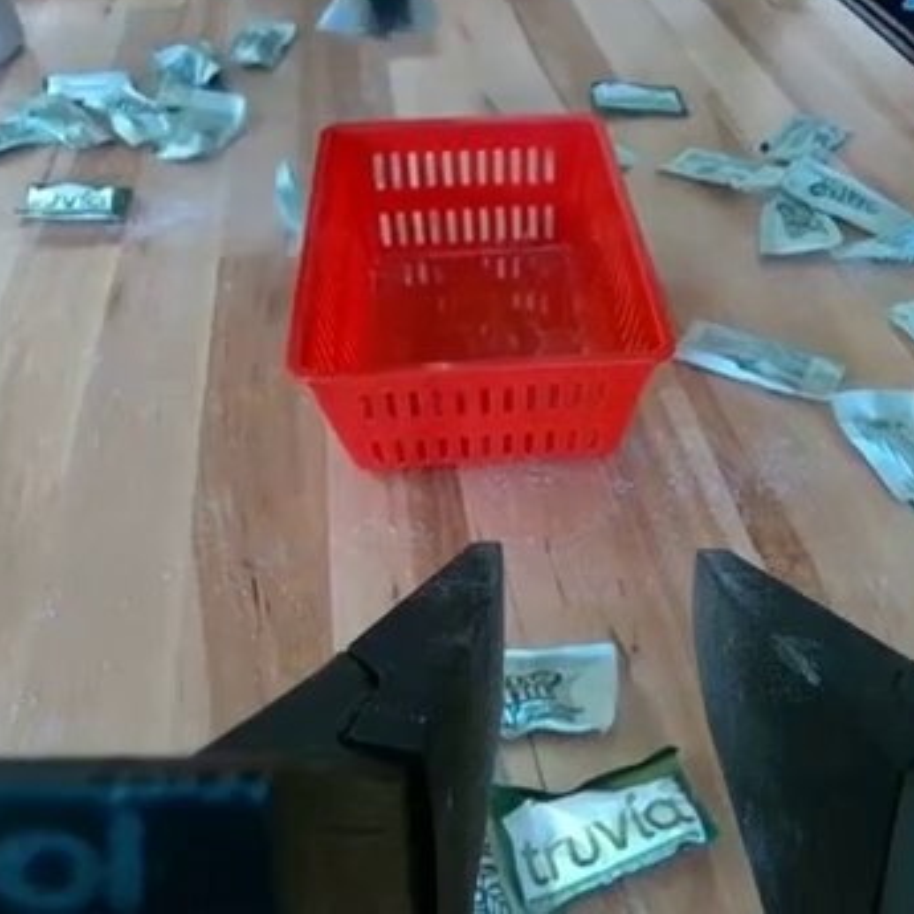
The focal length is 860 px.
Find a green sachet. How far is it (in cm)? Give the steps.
Pixel: (576, 838)
Edge pixels: (495, 861), (685, 779)
Apparent span = √((685 - 495)² + (861 - 779)²) = 207 px
Real span ≈ 5.0 cm
Depth = focal length × real span / apparent span = 860 × 5.0 / 207 = 20.8 cm
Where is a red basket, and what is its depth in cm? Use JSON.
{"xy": [488, 266], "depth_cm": 37.1}
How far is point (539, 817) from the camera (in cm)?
20.8
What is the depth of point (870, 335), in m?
0.344
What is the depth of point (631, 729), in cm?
23.1
